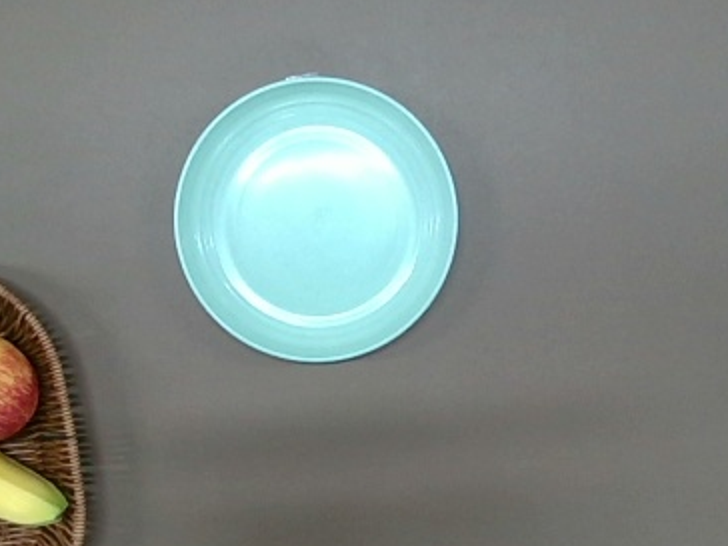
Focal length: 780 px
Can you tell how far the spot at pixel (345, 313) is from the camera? about 22.2 in
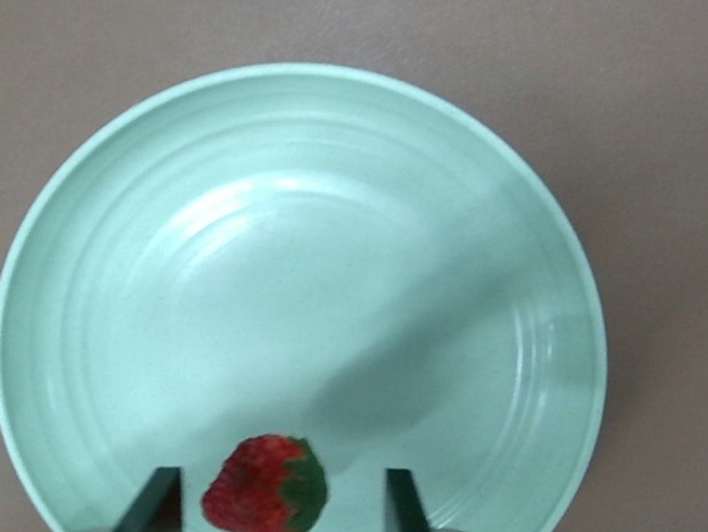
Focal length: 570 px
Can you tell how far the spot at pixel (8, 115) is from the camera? about 7.5 in
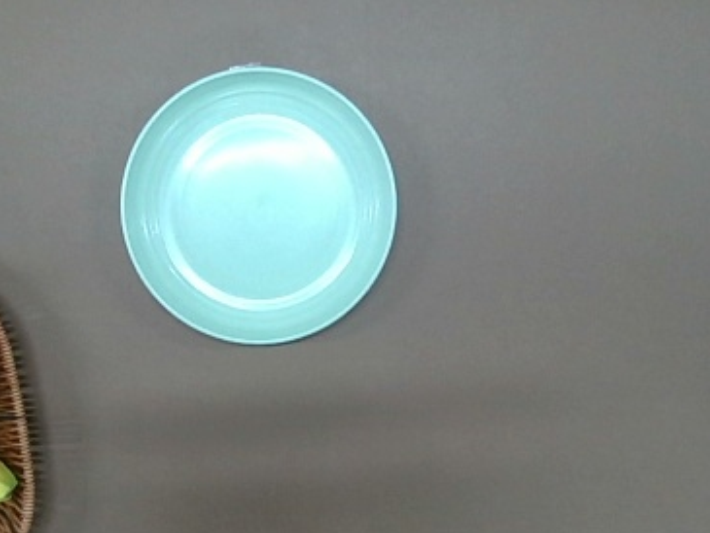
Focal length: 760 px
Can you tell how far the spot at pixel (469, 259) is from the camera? about 22.6 in
